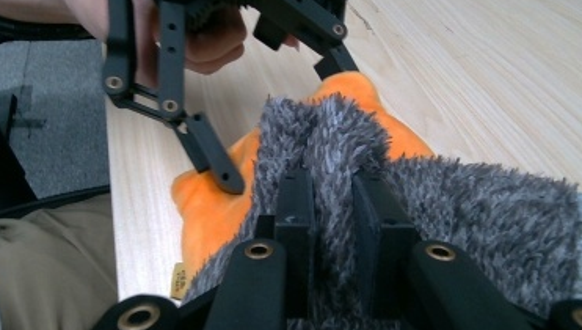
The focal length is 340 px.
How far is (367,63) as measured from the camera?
326mm

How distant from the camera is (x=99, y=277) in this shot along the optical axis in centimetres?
29.2

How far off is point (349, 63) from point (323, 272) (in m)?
0.12

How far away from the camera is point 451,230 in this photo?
0.09 m

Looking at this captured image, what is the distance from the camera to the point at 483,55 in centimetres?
33.6

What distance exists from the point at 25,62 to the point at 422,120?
1618mm

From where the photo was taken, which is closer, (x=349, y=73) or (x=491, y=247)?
(x=491, y=247)

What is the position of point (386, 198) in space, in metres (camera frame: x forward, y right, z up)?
(0.076, 0.021, -0.008)

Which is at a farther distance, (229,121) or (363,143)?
(229,121)

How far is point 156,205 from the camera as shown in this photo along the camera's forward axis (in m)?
0.23

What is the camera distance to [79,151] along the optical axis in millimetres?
1093

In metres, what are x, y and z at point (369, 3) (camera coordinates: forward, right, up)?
(0.390, 0.089, 0.183)

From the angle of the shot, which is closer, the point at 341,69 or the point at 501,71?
the point at 341,69

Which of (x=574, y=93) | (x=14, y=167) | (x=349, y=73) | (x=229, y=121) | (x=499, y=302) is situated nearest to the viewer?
(x=499, y=302)

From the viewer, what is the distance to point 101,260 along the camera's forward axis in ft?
0.98

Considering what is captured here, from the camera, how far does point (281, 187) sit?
8.5cm

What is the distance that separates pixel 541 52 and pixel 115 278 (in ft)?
1.52

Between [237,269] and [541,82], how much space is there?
1.190ft

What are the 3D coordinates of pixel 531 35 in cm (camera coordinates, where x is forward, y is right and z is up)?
(35.9, 25.5, 13.8)

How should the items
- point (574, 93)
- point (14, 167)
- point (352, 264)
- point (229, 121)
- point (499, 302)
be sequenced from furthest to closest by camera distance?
point (14, 167) > point (574, 93) > point (229, 121) > point (352, 264) > point (499, 302)

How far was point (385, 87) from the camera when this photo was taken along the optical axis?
1.002 feet

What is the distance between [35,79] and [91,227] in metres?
1.30

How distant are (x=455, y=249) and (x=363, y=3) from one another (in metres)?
0.38
